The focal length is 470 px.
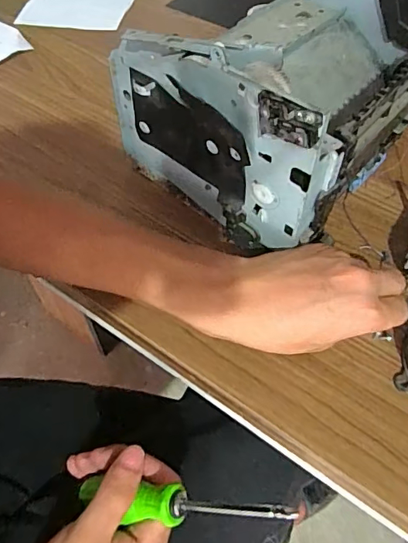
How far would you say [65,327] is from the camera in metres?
1.170

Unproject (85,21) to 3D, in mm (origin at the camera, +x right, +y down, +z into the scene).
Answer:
(-168, -353, 610)

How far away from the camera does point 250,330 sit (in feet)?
1.024

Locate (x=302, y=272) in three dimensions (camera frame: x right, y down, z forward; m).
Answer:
(0.066, -0.002, 0.314)

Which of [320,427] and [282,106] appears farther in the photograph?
[320,427]

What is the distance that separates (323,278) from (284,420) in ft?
0.354

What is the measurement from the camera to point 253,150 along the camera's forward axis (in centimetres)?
29.3

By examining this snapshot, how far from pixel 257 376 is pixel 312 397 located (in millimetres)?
42

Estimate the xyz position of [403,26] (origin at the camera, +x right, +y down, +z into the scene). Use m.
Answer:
(0.213, -0.261, 0.446)

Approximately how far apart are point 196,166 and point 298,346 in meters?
0.151

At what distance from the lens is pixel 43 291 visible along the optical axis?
121.3 cm

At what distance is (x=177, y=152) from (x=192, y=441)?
0.773 feet

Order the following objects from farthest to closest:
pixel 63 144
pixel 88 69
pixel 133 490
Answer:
pixel 88 69 > pixel 63 144 > pixel 133 490

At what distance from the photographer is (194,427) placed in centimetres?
42.3

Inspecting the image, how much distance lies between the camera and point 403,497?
32.4cm

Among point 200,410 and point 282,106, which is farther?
point 200,410

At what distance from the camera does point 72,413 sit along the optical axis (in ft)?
1.718

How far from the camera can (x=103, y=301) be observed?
39.4 cm

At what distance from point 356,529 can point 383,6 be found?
0.894m

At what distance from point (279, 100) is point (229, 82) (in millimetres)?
40

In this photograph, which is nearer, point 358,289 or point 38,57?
point 358,289

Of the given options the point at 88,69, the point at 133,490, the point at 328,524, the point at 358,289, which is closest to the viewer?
the point at 358,289

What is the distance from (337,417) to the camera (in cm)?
35.1
